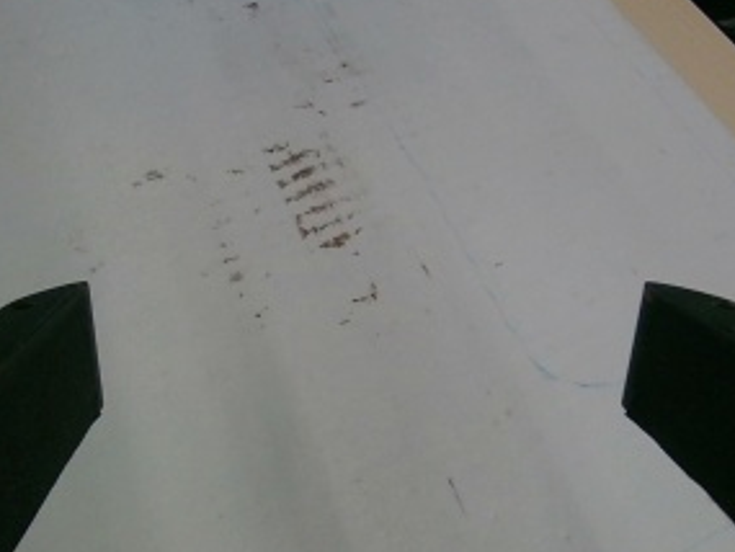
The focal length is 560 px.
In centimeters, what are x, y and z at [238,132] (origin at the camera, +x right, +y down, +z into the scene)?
(-7.3, -8.1, 30.9)

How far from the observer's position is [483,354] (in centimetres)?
27.7

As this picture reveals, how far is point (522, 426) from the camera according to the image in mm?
265

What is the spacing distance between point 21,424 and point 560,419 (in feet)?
0.808

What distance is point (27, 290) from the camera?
25.0 cm

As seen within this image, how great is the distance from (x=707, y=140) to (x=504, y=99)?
129 millimetres

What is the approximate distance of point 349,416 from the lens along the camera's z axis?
0.253m

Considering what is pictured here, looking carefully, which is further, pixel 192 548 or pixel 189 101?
pixel 189 101

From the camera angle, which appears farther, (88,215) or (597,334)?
(597,334)

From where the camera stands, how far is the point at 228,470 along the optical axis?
0.233 meters

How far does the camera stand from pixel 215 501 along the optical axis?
0.745ft

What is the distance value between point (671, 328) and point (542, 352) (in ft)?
0.655

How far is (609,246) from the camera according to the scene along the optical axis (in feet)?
1.045

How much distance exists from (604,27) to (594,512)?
317mm

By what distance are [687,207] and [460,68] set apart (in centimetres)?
15.6

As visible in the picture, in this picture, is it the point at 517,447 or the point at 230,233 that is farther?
the point at 230,233

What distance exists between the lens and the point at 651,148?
14.01 inches

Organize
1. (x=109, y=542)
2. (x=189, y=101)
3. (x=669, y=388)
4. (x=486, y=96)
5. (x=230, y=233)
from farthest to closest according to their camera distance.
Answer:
1. (x=486, y=96)
2. (x=189, y=101)
3. (x=230, y=233)
4. (x=109, y=542)
5. (x=669, y=388)

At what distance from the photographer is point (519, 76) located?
1.199 ft

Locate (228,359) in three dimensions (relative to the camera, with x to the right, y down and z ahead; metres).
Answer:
(-0.064, 0.039, 0.254)

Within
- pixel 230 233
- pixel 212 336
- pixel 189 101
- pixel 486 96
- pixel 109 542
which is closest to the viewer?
pixel 109 542

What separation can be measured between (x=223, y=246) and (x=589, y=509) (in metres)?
0.206

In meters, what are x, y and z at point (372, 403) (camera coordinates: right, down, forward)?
(0.002, 0.058, 0.257)
